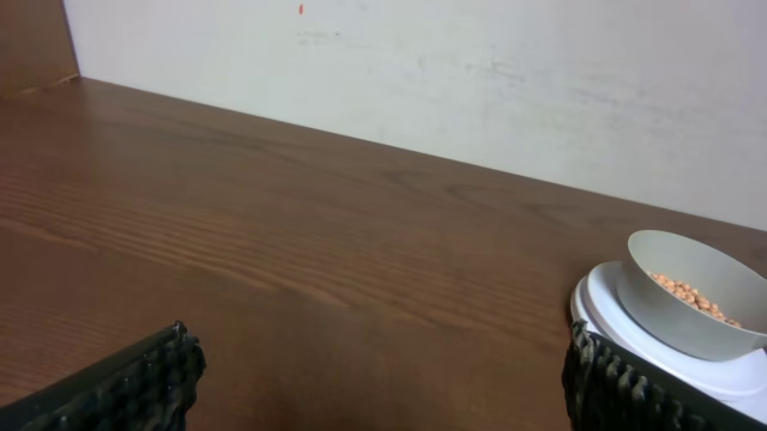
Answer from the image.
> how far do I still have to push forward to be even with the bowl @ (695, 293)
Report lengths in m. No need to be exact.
About 0.21 m, forward only.
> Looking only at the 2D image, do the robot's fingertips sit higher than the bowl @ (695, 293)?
No.
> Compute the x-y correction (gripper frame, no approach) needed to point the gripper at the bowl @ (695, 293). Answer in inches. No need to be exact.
The in-plane displacement from the gripper axis to the bowl @ (695, 293) amounts to 11 in to the right and 6 in down.
